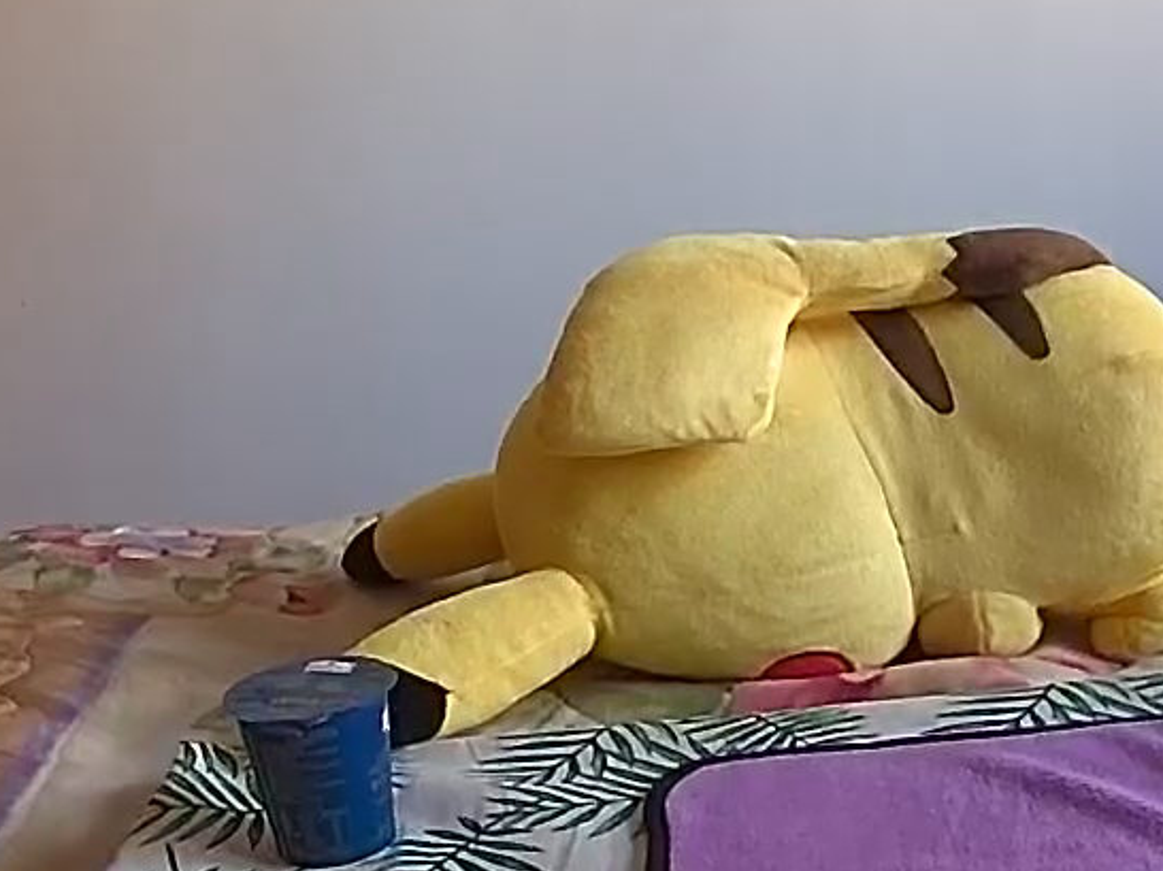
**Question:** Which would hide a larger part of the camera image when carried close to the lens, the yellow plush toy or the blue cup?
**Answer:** the yellow plush toy

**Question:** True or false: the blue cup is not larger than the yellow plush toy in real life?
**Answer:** true

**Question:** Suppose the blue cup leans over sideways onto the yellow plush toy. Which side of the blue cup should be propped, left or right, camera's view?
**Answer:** right

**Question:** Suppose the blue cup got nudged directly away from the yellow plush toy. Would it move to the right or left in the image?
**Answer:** left

